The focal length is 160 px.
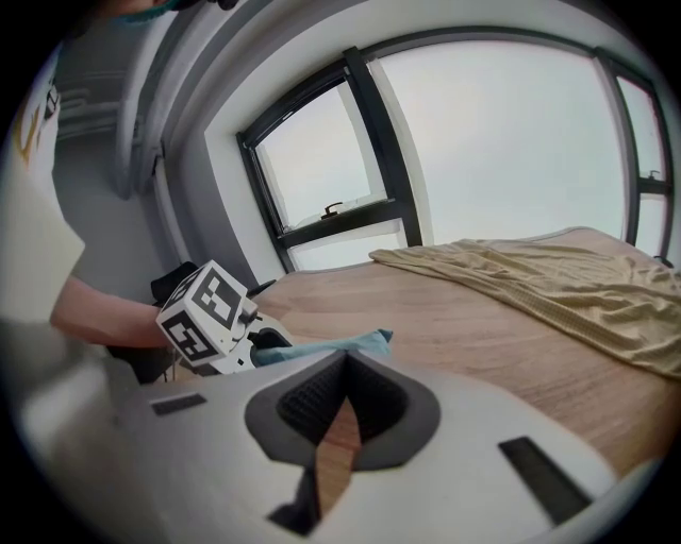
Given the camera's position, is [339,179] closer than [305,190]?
Yes

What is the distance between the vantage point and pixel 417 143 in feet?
2.096

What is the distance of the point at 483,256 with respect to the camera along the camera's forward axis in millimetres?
336

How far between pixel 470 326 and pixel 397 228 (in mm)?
732

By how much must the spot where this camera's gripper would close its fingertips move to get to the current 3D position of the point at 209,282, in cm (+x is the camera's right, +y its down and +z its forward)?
(-13.2, -4.0, 2.9)

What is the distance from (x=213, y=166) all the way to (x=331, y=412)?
1271 millimetres

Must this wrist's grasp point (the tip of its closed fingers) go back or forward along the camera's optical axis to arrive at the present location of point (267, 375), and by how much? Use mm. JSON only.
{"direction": "back", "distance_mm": 41}

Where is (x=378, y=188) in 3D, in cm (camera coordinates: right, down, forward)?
(18.7, -44.4, 81.8)

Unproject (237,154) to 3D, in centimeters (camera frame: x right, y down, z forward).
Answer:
(-76.6, -82.7, 88.3)

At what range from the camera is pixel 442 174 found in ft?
2.172

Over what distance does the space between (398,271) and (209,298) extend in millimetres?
444

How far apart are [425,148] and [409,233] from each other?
0.447 metres

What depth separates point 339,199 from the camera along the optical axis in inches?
36.71

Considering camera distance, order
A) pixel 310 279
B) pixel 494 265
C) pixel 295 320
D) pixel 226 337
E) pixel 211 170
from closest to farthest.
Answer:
pixel 226 337
pixel 494 265
pixel 295 320
pixel 310 279
pixel 211 170

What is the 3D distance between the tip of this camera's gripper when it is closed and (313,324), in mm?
263

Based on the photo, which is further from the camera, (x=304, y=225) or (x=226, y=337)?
(x=304, y=225)

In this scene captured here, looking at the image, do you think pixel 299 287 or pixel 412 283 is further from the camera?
pixel 299 287

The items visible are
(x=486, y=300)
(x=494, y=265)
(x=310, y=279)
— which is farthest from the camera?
(x=310, y=279)

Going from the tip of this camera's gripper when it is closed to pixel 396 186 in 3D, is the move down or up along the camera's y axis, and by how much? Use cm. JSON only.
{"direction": "up", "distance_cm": 44.7}

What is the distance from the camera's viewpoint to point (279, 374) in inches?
2.66

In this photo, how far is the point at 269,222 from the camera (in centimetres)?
108.5

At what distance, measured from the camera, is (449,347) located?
0.187 m

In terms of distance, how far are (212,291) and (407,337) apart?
0.268 meters

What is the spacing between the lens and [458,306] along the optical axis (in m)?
0.250

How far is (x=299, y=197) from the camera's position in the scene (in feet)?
3.347

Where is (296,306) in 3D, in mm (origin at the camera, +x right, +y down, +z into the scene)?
(-144, 112, 463)

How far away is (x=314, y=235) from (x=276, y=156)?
632mm
